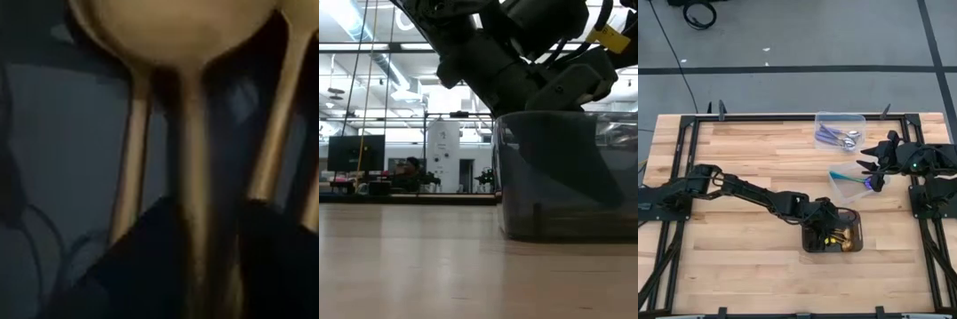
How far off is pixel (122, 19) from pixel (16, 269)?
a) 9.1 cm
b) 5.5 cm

b) 5.5 cm

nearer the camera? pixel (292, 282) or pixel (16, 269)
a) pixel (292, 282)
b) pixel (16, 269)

a) pixel (292, 282)

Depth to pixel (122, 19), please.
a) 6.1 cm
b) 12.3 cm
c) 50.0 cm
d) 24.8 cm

b) 12.3 cm

